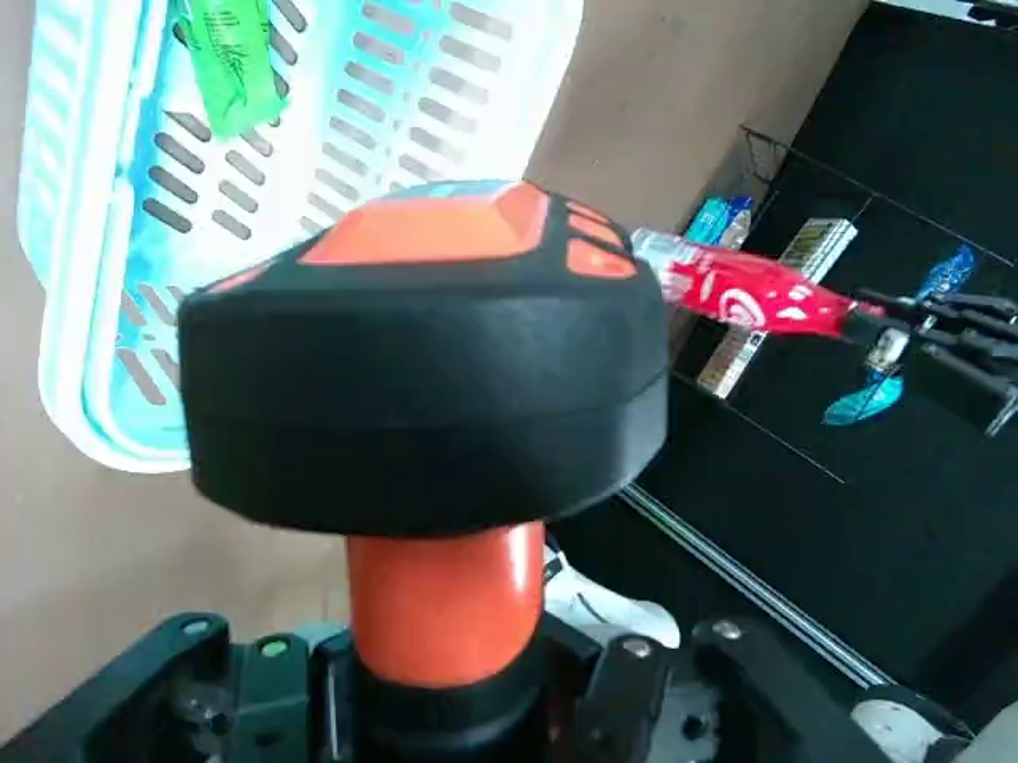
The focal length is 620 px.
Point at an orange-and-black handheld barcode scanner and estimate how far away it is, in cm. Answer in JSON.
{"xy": [436, 380], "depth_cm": 6.7}
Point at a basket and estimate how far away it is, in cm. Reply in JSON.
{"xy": [411, 91], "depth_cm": 42.2}
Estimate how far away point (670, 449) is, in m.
1.47
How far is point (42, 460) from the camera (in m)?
0.45
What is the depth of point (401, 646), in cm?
9.7
